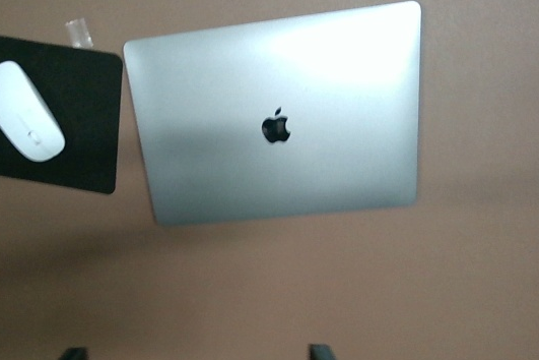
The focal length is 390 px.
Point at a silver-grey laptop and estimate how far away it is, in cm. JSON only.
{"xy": [281, 117], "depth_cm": 42.7}
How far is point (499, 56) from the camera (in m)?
0.396
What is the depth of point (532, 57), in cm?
39.4
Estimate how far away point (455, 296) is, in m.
0.485
